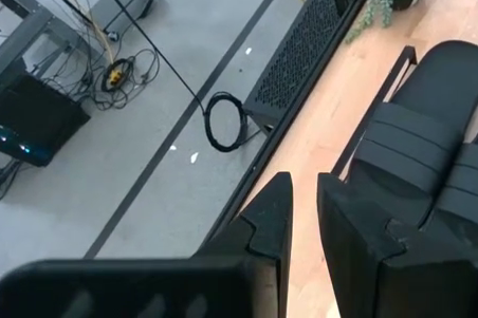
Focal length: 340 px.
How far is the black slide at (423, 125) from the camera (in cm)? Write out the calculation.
Actual size ≈ 8.5 cm
Opposite edges: (380, 105), (460, 143)
Size in the image = √((460 - 380)² + (143 - 105)²) = 89 px
Depth = focal length × actual size / size in the image = 340 × 8.5 / 89 = 32.5 cm
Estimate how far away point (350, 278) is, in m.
0.07
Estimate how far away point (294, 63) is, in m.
1.06
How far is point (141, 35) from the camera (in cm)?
258.5
